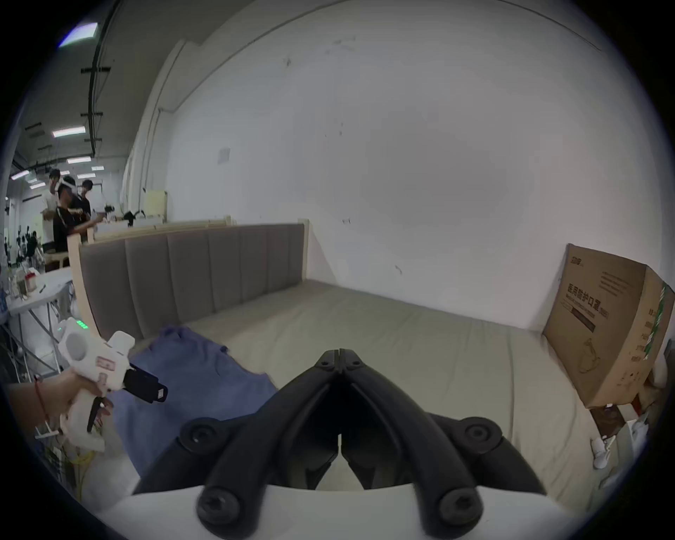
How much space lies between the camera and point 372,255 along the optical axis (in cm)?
107.3

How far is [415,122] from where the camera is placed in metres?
0.804

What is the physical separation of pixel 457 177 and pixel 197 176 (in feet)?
8.523

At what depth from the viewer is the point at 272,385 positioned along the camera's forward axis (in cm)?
42.5

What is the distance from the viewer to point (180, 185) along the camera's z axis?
2.151m

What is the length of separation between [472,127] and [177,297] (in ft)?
4.900

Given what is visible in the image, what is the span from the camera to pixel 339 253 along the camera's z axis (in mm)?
1170

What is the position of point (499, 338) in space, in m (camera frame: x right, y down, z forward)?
(0.711, 0.299, 0.654)

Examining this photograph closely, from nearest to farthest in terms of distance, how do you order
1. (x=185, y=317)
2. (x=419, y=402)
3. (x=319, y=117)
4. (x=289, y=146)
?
1. (x=419, y=402)
2. (x=185, y=317)
3. (x=319, y=117)
4. (x=289, y=146)

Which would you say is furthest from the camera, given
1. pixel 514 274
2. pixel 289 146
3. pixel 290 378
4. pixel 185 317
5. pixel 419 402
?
pixel 289 146

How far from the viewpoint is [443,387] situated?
432 mm

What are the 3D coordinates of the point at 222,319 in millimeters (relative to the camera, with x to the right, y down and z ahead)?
(-455, 193, 691)

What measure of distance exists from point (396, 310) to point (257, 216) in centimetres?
121.4

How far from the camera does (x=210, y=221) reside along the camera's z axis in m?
1.437

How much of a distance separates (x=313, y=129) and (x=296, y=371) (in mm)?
1316

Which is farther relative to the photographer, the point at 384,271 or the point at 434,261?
the point at 384,271

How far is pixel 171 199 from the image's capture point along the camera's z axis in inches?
94.86

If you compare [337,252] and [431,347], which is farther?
[337,252]

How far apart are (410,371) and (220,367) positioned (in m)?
0.536

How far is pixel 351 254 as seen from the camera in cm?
113.2

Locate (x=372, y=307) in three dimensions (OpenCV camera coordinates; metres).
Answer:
(0.166, 0.178, 0.933)

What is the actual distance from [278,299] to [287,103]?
1405 millimetres
